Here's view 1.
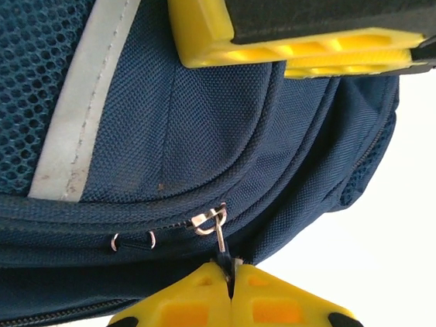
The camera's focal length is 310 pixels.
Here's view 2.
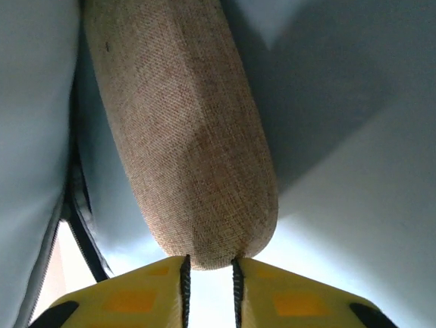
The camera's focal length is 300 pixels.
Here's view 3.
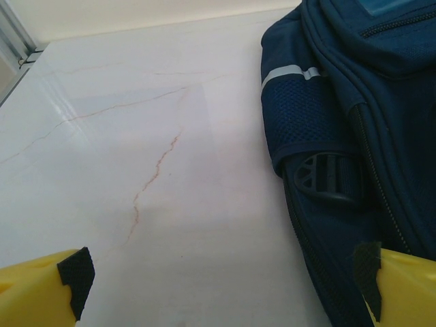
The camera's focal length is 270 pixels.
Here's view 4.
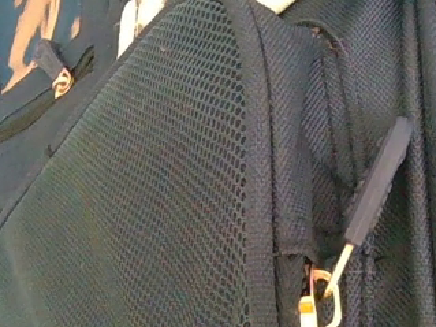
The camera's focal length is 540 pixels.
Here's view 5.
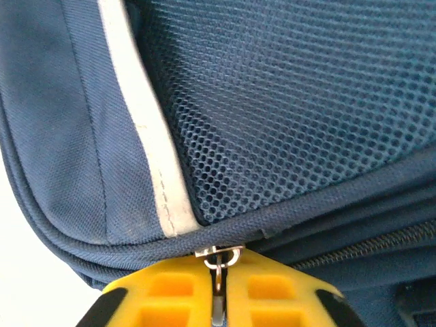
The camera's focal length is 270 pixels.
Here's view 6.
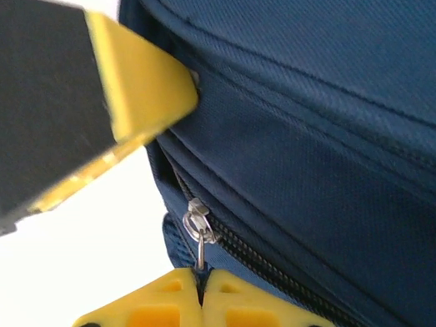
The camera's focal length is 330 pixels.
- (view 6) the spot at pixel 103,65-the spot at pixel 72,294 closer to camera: The spot at pixel 103,65.
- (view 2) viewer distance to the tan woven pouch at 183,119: 3.7 inches.
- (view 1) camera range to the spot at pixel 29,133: 2.8 inches.
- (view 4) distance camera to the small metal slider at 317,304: 3.8 inches.
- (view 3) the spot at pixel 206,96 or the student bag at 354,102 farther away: The spot at pixel 206,96.
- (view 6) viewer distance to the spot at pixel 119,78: 3.2 inches.
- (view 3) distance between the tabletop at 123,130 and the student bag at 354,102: 7.3 inches.
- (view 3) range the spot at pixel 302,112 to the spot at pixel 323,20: 3.2 inches.
